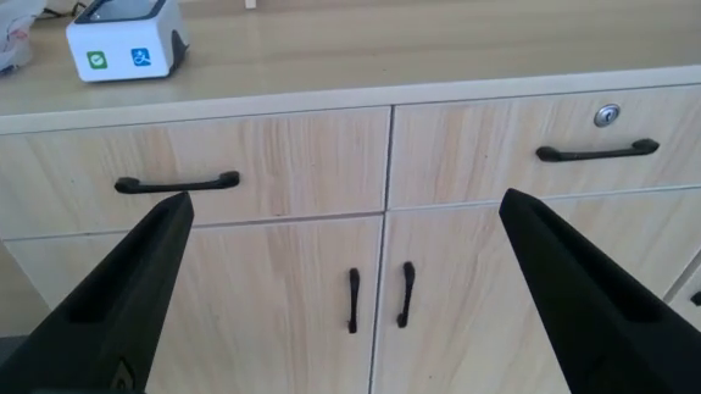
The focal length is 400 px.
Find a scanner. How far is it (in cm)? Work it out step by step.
Position in the image: (124, 39)
Endpoints: (69, 43), (187, 35)
Apparent size = sqrt((187 - 69)^2 + (43 - 35)^2) = 118 px
True size ≈ 12.6 cm
Depth = focal length * true size / apparent size = 400 * 12.6 / 118 = 42.7 cm
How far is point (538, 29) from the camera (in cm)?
51.1
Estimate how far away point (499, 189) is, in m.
0.487
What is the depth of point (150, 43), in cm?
40.0
